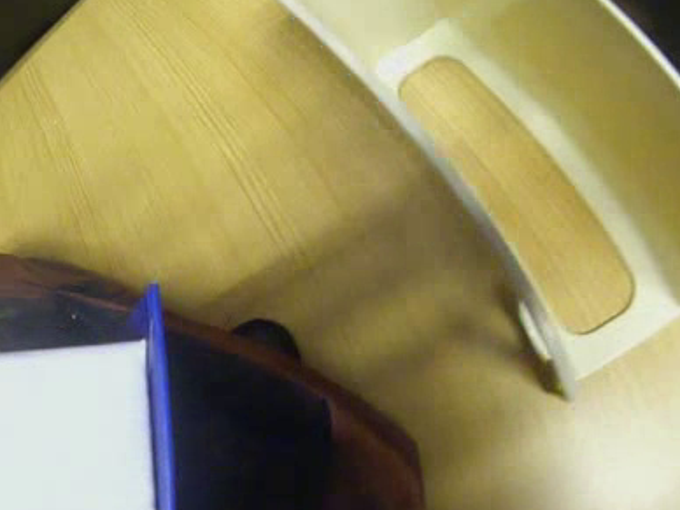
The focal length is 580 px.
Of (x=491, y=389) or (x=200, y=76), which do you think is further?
(x=200, y=76)

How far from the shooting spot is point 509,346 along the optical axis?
0.968ft

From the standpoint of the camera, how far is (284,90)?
1.209ft

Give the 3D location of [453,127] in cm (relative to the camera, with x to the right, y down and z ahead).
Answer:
(7.1, -7.9, 31.3)

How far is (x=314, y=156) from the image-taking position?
35.3 cm

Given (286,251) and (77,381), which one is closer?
(77,381)

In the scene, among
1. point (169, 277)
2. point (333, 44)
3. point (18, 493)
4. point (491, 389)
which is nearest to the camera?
point (18, 493)

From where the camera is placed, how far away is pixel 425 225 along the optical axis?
32.3 cm

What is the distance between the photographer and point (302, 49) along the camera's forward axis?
1.210 ft

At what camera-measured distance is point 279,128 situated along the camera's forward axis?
0.365m

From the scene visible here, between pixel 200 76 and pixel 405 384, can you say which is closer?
pixel 405 384

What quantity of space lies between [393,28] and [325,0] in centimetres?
5.6

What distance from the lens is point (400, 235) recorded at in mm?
327

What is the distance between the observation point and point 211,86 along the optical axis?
0.389 m

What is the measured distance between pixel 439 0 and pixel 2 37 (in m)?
0.395

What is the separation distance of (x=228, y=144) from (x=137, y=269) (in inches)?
4.71

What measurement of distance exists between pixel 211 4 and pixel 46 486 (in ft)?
1.377

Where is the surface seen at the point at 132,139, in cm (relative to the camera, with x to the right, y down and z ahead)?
(-15.4, -10.3, 40.5)

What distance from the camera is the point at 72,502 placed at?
0.269 ft

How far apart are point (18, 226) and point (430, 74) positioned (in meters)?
0.368

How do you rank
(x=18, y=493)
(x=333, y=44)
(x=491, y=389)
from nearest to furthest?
(x=18, y=493) < (x=333, y=44) < (x=491, y=389)

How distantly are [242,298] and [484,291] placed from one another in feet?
0.494

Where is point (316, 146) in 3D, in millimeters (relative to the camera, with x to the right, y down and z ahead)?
(-11, -76, 354)
